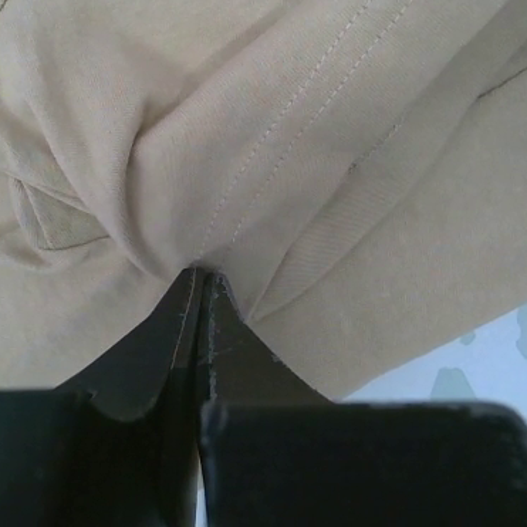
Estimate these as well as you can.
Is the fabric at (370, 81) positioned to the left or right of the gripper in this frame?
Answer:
right
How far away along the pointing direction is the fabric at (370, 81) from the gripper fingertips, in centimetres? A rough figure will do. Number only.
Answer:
3
